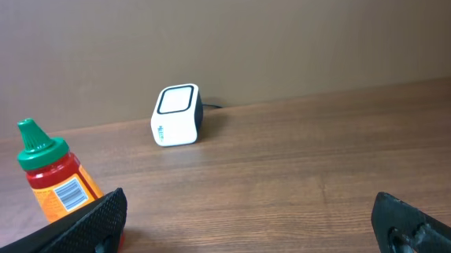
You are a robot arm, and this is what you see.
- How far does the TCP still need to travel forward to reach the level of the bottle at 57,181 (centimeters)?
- approximately 5.4 cm
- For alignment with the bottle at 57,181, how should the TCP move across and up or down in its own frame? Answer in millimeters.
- 121 mm to the left / 36 mm down
